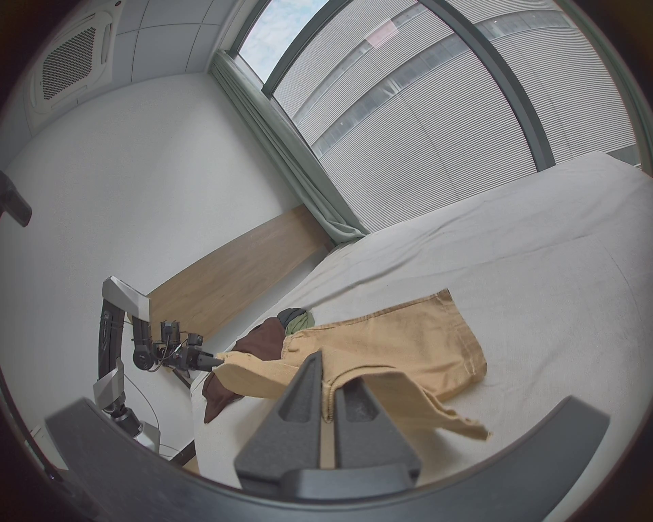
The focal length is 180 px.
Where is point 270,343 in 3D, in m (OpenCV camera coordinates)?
(-0.191, 0.281, 0.562)

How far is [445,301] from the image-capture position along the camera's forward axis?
0.332 m

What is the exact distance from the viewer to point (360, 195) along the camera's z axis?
1245mm

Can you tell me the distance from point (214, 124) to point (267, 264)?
131.7 centimetres

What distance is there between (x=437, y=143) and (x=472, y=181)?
0.983 feet

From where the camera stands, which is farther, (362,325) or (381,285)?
(381,285)

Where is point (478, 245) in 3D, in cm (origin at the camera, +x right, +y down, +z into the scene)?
(44.5, -4.8, 41.2)

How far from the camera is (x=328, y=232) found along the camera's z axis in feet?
4.647

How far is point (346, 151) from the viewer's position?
113.1cm

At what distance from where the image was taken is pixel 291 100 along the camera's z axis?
1139 mm

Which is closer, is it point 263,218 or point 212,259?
point 212,259

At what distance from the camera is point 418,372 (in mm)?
227

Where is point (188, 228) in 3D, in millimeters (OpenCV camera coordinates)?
(-842, -201, 907)

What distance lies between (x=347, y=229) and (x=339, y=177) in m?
0.402

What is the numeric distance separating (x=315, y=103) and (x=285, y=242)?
43.36 inches

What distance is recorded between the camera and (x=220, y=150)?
1.122m

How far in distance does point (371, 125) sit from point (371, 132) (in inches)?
1.61

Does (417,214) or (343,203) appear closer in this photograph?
(417,214)

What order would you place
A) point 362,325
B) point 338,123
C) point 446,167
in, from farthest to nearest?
point 338,123, point 446,167, point 362,325

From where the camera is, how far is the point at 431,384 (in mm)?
200

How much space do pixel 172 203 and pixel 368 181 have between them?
4.329 feet

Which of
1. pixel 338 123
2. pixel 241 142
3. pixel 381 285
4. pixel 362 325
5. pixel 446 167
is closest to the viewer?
pixel 362 325

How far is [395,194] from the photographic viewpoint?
43.47 inches
